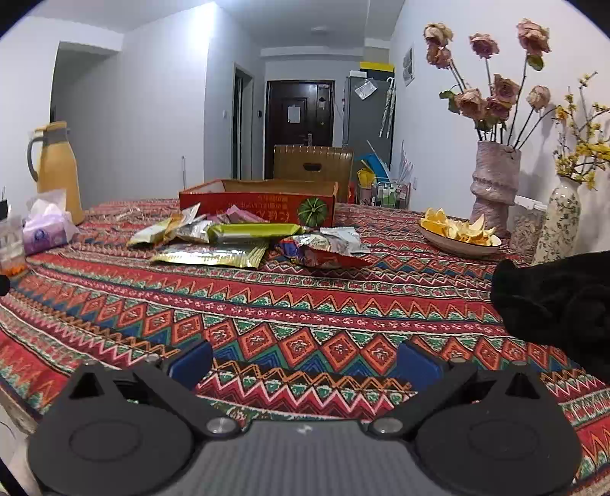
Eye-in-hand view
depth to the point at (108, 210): 74.9 centimetres
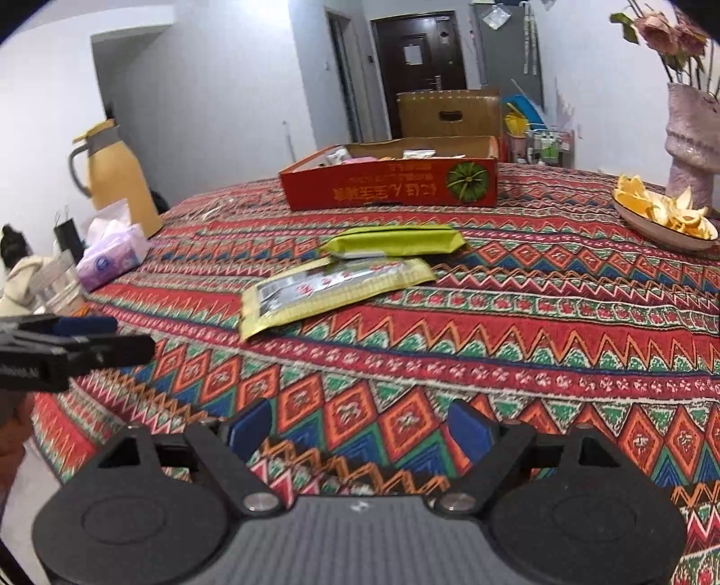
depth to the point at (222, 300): 33.2 centimetres
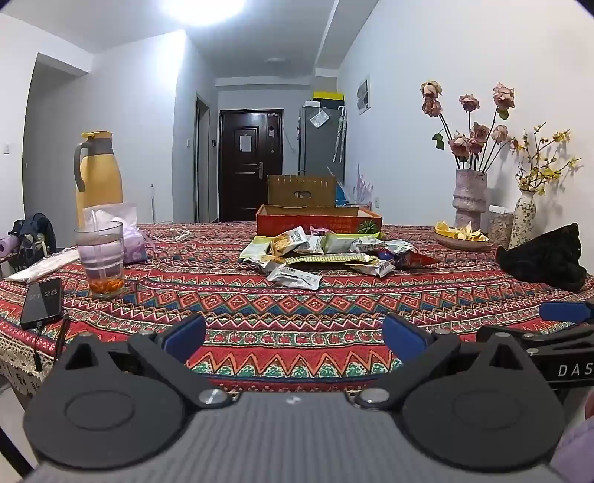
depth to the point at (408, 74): 142.9 centimetres
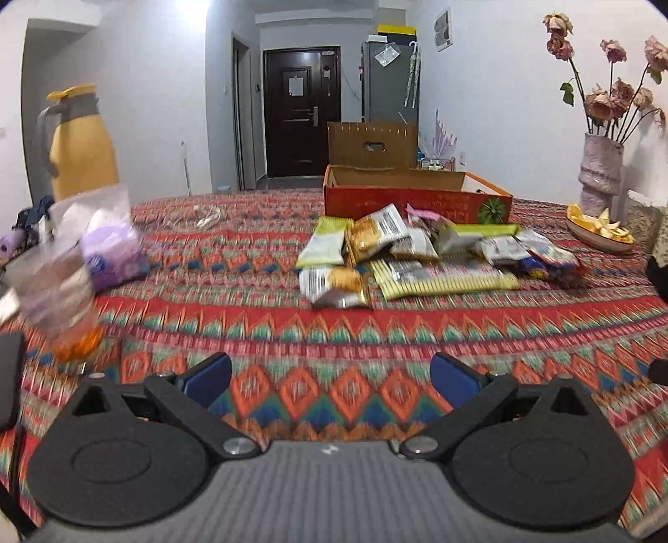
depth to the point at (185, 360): 23.5 centimetres
